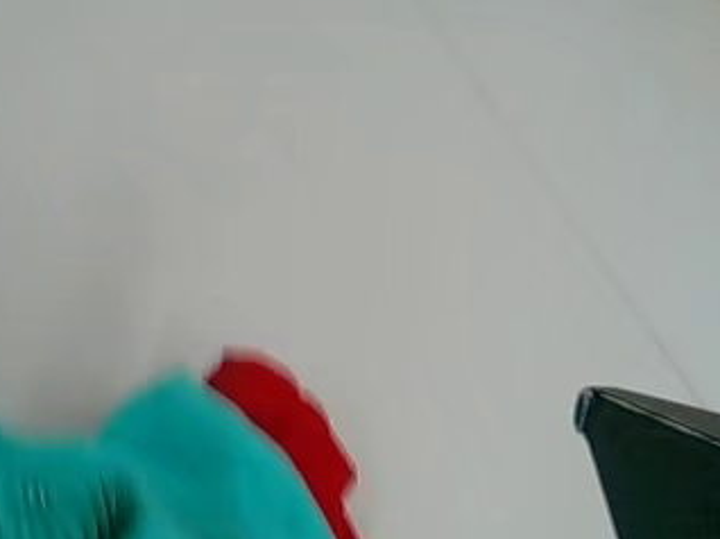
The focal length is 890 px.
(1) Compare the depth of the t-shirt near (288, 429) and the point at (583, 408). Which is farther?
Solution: t-shirt near (288, 429)
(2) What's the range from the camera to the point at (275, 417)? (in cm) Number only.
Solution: 20
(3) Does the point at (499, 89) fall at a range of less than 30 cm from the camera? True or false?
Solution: False.
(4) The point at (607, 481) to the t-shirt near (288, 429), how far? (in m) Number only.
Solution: 0.11
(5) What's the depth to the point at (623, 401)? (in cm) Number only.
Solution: 10
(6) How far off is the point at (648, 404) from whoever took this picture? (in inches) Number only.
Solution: 4
